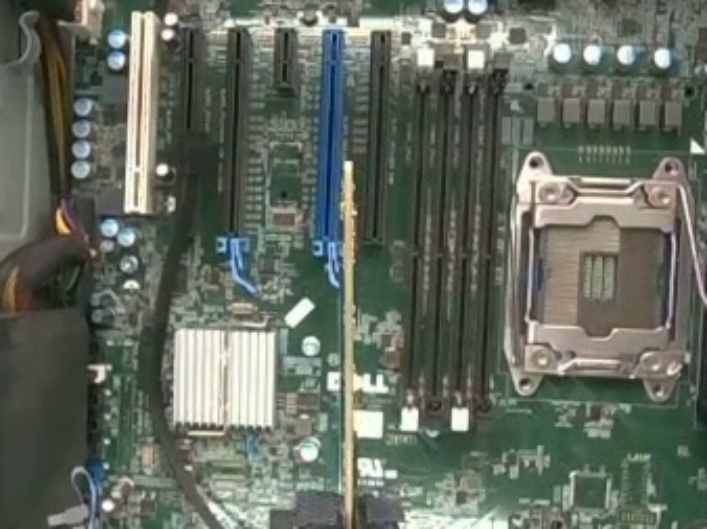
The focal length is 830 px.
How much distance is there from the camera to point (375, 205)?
0.356 meters

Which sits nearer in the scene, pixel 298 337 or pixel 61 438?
pixel 61 438

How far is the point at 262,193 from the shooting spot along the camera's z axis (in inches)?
14.17

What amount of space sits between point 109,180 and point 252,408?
0.388 ft

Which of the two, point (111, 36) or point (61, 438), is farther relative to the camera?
point (111, 36)

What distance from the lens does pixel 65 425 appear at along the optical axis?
316 mm

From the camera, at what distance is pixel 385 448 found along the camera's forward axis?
36.0 centimetres

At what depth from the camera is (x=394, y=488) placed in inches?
14.19

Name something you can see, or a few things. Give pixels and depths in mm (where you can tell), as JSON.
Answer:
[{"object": "ram", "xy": [352, 325]}, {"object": "processor socket", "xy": [603, 274], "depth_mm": 354}, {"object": "motherboard", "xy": [582, 494], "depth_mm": 358}]

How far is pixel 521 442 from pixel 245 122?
7.19 inches

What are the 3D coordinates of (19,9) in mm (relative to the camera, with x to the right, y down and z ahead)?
(-133, -101, 320)

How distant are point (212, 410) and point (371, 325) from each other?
0.078 m

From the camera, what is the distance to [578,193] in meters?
0.352

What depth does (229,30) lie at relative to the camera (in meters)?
0.350

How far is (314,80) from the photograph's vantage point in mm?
358

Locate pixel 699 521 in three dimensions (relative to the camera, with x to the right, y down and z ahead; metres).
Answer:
(0.147, 0.110, 0.356)

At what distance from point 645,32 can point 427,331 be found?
15.6 centimetres
